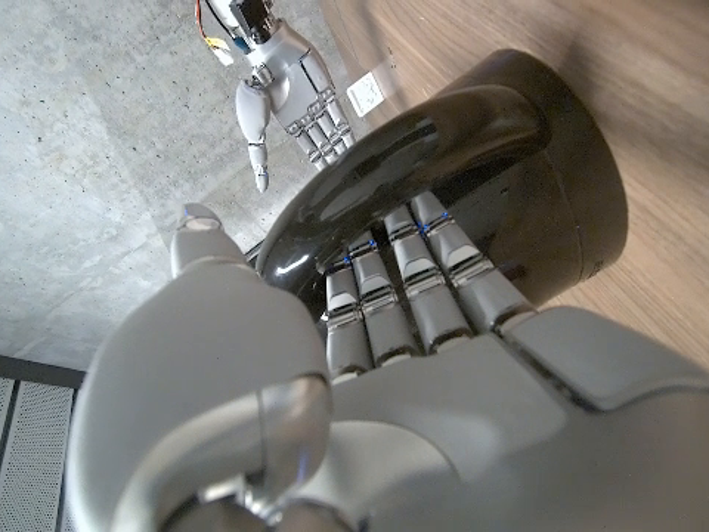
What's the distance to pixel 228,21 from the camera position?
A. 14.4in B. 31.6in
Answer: A.
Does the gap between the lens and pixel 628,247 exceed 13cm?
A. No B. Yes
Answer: B.
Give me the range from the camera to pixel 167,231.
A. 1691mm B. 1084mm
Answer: B.
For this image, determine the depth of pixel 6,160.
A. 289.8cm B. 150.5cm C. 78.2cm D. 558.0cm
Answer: C.
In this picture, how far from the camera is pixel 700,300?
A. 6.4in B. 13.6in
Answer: A.
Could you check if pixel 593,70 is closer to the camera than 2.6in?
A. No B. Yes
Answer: A.
